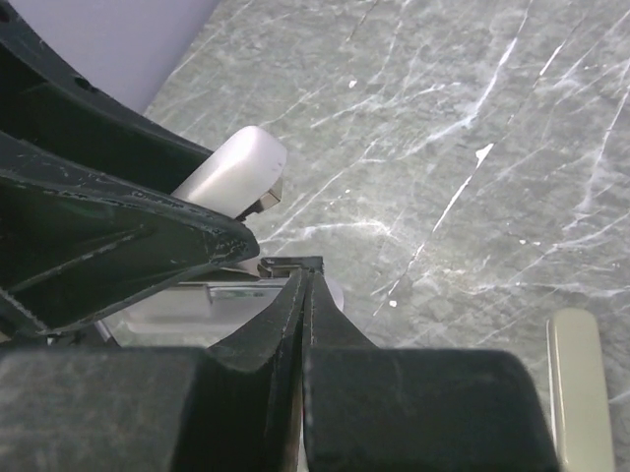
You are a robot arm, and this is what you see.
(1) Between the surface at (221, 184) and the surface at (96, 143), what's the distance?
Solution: 6.0 cm.
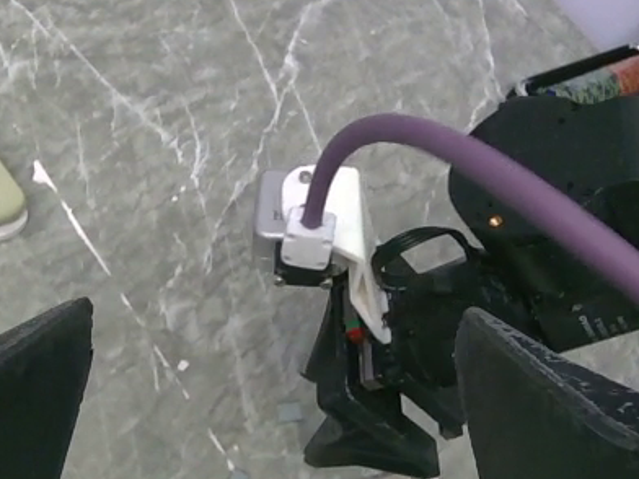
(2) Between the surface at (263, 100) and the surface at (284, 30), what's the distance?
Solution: 8.7 cm.
